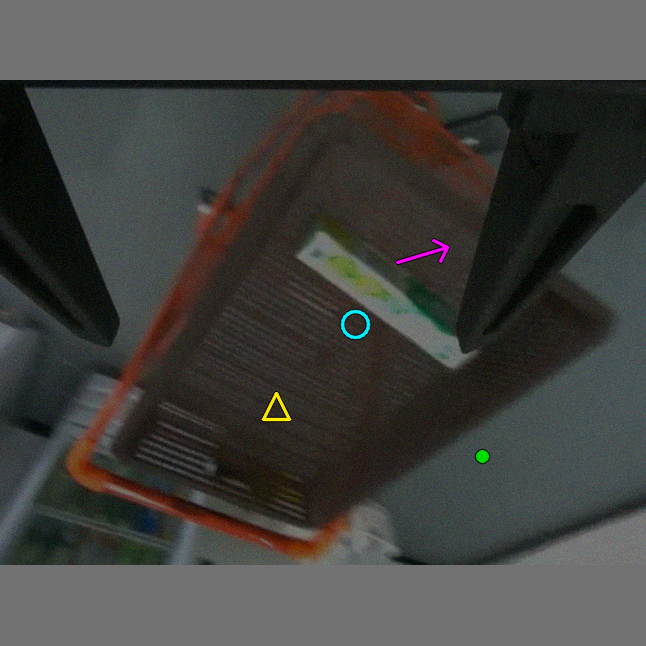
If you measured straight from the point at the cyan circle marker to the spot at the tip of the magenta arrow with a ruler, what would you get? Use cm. 14.7 centimetres
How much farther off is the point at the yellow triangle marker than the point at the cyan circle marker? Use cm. 9.7 centimetres
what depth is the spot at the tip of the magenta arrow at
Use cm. 46.8 centimetres
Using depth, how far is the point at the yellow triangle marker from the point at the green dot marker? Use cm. 168.3 centimetres
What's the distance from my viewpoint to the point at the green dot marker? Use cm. 203.9 centimetres
